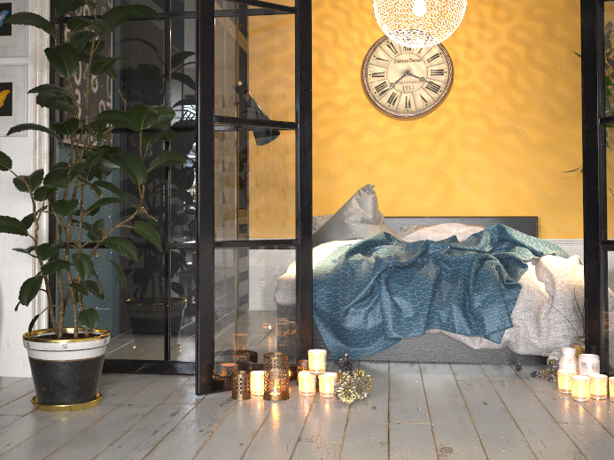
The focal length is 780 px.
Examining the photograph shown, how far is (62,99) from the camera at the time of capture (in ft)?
11.6

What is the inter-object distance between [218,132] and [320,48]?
10.5ft

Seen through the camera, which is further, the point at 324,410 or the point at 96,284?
the point at 96,284

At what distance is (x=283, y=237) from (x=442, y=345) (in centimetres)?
115

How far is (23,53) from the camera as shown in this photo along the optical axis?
12.3 feet

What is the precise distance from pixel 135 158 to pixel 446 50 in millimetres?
3614

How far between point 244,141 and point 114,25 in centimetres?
77

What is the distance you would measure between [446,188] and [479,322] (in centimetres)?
241

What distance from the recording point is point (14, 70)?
376cm

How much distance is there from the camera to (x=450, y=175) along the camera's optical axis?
6.33 meters

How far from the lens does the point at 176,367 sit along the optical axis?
3.86 metres

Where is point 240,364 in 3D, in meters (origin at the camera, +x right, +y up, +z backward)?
(-0.30, -0.60, -3.54)

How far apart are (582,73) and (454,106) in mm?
2684

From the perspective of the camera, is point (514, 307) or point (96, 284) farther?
point (514, 307)

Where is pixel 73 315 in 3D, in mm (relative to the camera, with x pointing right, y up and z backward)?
(-975, -358, -3256)

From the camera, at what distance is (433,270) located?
14.1ft

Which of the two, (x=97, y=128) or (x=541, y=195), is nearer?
(x=97, y=128)

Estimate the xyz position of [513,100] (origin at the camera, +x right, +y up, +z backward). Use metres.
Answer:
(1.64, 1.03, -6.27)

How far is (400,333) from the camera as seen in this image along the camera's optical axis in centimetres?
408

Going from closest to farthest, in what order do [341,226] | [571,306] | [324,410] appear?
[324,410]
[571,306]
[341,226]

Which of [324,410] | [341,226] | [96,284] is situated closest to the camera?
[324,410]

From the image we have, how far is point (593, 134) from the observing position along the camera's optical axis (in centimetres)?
362

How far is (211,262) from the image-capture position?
3415mm
